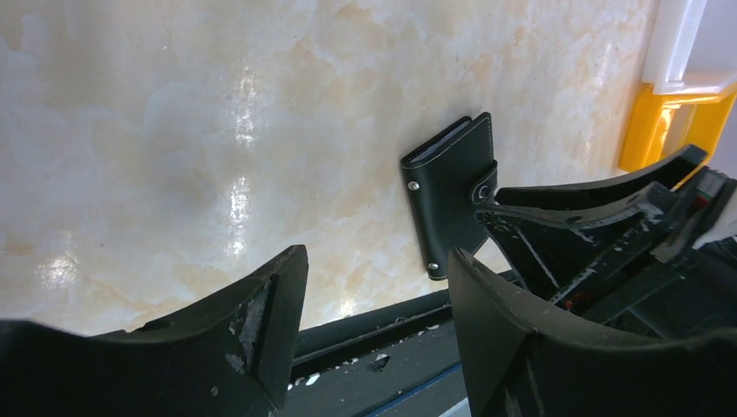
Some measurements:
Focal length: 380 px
State whether the card holder at (448,168) appears left or right of the gripper. Use a full sentence. Relative to the gripper, the card holder at (448,168) is on the right.
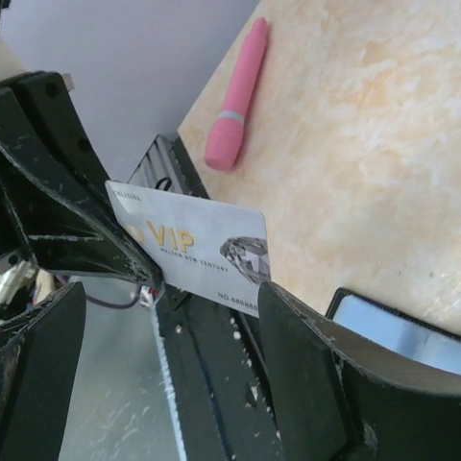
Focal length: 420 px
State whether the white credit card at (201,235) appears left or right of the gripper. Use a full sentence. Relative to the gripper, the white credit card at (201,235) is on the right.
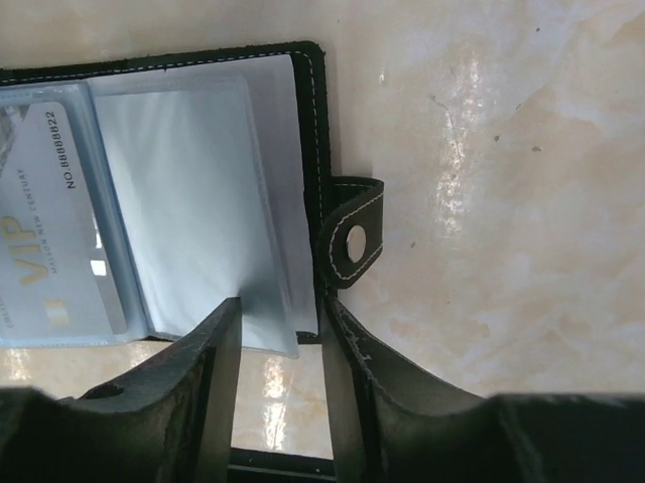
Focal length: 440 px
State whether the card holder at (186,226) appears left or right of the gripper. Use a full sentence. Relative to the gripper, the card holder at (186,226) is on the left.
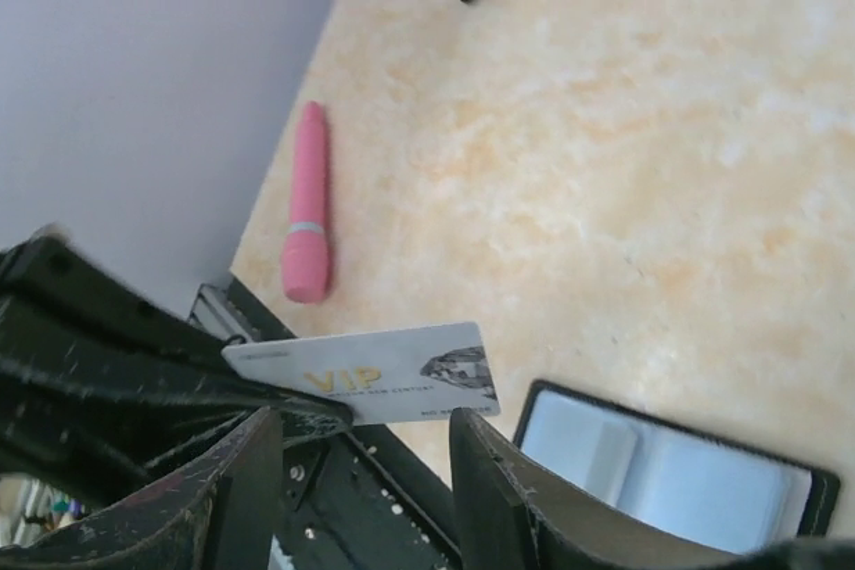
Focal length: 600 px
State whether the white credit card at (412,373) appears left or right of the gripper. Use a full sentence. Relative to the gripper, the white credit card at (412,373) is on the right.
